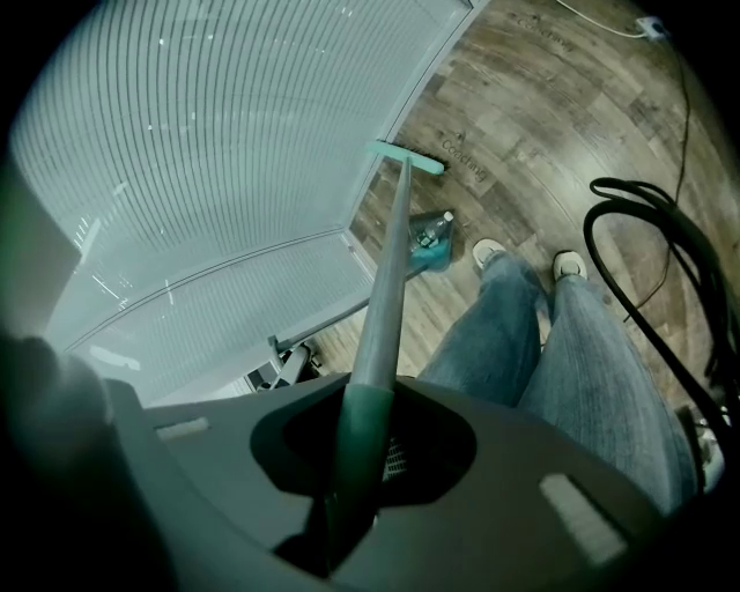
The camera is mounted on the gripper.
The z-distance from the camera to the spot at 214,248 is 57 cm.
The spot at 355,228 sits 104 cm from the camera.
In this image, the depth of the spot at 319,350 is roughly 271 cm.
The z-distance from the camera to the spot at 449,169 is 54 cm.
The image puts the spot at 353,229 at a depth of 106 cm.
